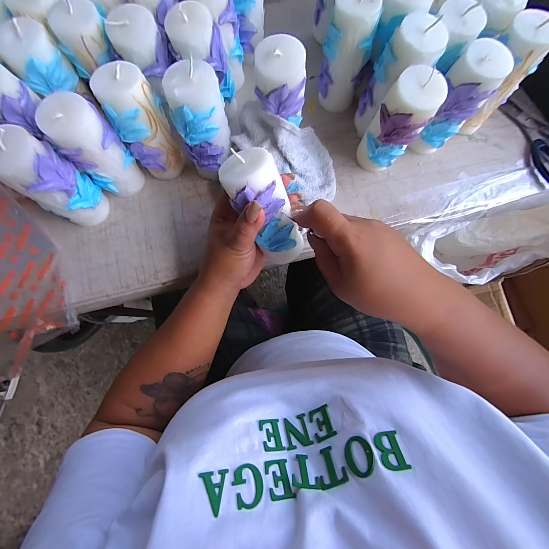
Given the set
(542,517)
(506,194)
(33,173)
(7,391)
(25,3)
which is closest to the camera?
(542,517)

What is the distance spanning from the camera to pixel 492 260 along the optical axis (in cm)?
46.7

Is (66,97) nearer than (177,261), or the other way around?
(66,97)

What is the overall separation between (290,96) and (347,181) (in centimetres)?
12.6

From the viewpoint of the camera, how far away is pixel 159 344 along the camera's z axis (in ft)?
0.899

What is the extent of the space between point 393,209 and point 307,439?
27.7 centimetres

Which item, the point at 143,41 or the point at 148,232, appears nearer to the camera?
the point at 143,41

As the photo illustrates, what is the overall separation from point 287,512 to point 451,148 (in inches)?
16.84

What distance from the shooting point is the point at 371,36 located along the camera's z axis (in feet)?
0.883

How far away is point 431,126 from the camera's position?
11.76 inches

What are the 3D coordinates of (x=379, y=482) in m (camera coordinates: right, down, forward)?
(0.062, 0.123, 0.153)

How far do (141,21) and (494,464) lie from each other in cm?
44.7

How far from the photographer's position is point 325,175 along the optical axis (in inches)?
12.21

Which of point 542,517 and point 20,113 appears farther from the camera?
point 20,113

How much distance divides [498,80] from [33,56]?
438 mm

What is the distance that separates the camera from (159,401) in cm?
27.3

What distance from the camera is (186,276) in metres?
0.315

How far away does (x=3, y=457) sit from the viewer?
36.61 inches

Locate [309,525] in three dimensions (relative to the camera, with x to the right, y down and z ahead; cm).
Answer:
(2.0, 14.0, 14.4)

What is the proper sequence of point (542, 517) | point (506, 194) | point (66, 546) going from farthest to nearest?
point (506, 194) → point (66, 546) → point (542, 517)

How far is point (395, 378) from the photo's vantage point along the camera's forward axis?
0.214 meters

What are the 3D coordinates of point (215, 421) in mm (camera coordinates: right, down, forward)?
(-45, 112, 196)

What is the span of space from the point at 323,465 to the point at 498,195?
37.9cm
